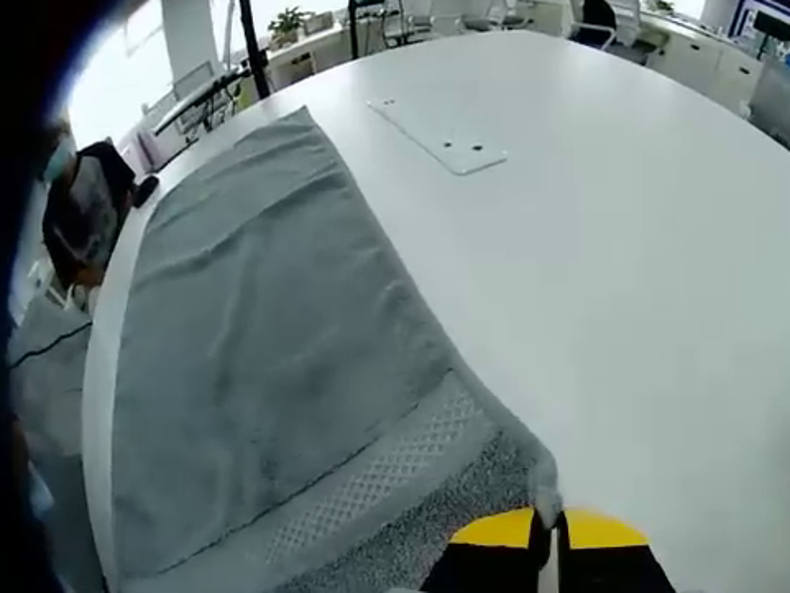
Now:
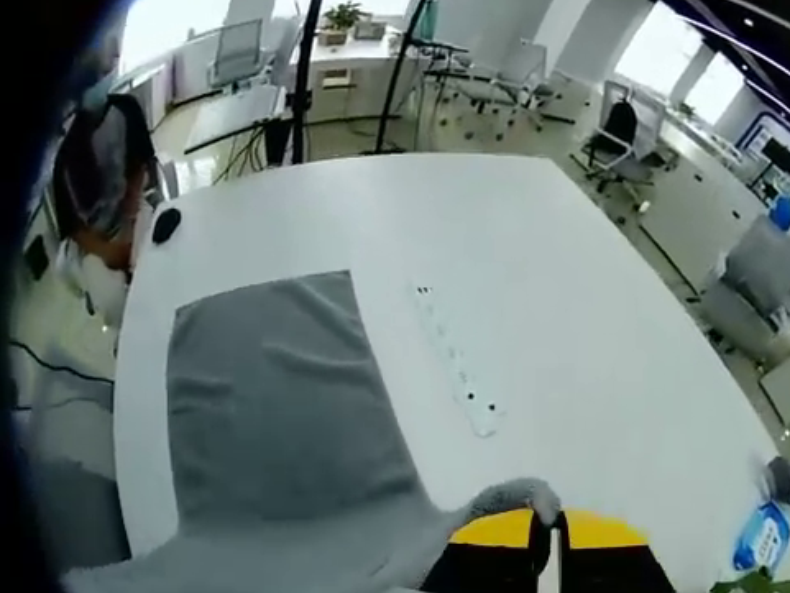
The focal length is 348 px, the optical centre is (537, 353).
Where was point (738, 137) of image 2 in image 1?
[727, 27]
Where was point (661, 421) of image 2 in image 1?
[722, 164]
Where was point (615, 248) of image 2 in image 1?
[610, 61]
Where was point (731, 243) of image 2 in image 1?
[749, 94]
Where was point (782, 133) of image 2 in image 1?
[769, 11]
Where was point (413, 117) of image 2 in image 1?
hidden
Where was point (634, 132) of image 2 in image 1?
[614, 21]
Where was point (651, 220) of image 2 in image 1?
hidden
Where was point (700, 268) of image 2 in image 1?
hidden
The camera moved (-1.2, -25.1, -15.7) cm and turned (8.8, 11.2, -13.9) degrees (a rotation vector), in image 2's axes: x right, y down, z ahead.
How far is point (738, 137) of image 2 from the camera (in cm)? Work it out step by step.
Same point in image 1: (727, 27)
Lens distortion: too large to triangulate
Depth ≈ 493.4 cm
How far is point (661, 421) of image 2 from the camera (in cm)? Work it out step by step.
Same point in image 1: (722, 164)
Lens distortion: too large to triangulate
Depth ≈ 58.7 cm
